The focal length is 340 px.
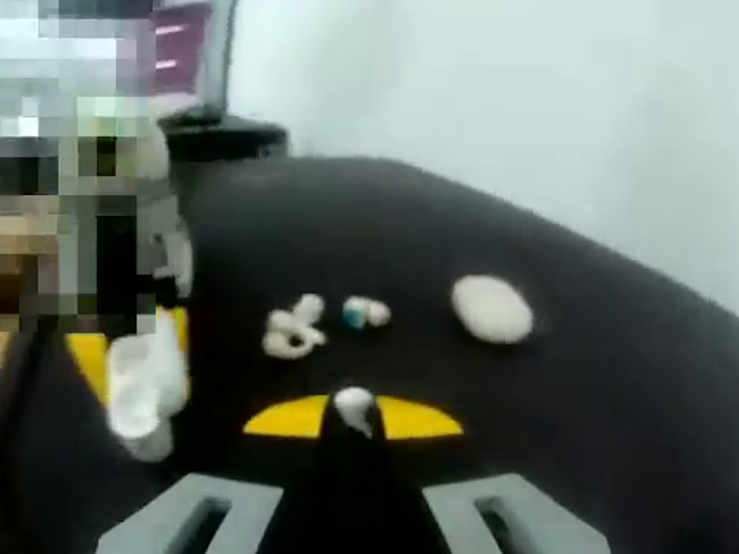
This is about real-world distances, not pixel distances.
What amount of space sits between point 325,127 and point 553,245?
85.8 cm

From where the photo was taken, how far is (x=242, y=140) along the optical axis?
118.8cm

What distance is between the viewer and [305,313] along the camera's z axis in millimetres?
202

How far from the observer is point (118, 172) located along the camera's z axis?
14.0 centimetres

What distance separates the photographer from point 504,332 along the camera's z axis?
199 millimetres

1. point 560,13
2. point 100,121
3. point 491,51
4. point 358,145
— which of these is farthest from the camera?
point 358,145

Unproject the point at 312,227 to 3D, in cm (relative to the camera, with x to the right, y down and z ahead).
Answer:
(-6.1, -5.2, 35.2)

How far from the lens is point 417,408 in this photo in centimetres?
10.3

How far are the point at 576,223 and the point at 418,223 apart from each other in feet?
0.974

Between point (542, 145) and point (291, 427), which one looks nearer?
point (291, 427)

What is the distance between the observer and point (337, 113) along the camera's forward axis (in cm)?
94.2

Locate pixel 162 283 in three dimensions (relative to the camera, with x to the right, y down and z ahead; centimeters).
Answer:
(-10.9, 0.6, 15.5)

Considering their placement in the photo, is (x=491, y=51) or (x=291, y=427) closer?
(x=291, y=427)

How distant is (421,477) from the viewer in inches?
2.66

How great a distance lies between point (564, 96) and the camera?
423 millimetres

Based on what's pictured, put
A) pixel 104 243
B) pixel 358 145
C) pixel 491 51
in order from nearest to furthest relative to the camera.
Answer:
pixel 104 243 → pixel 491 51 → pixel 358 145

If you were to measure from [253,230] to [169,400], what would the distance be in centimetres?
24.6

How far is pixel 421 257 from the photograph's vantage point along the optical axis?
0.314m

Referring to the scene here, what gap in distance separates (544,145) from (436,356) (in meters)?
0.473

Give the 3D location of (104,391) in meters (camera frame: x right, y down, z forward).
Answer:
(-0.116, 0.055, 0.109)

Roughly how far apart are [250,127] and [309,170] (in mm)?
824

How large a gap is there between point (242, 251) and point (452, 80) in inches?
22.36

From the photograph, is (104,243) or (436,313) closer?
(104,243)
